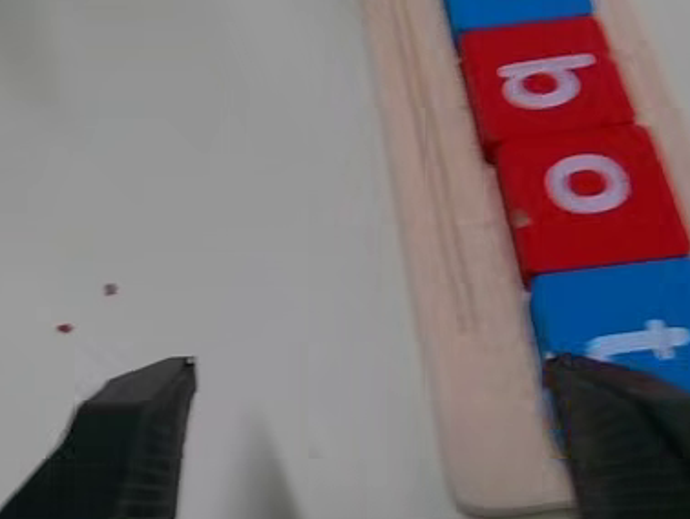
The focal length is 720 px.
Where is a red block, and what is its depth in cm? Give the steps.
Pixel: (586, 194)
Opposite edges: (508, 213), (668, 186)
Size in pixels = √((668 − 508)² + (213 − 186)²) = 162 px
Real size ≈ 3.3 cm
Distance from the camera = focal length × real size / size in pixels = 720 × 3.3 / 162 = 14.7 cm
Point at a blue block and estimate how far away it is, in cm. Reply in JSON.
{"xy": [643, 317], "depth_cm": 13.5}
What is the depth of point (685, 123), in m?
0.166
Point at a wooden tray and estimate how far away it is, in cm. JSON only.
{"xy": [504, 468], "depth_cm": 13.6}
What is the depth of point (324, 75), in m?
0.181
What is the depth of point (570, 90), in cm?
15.9
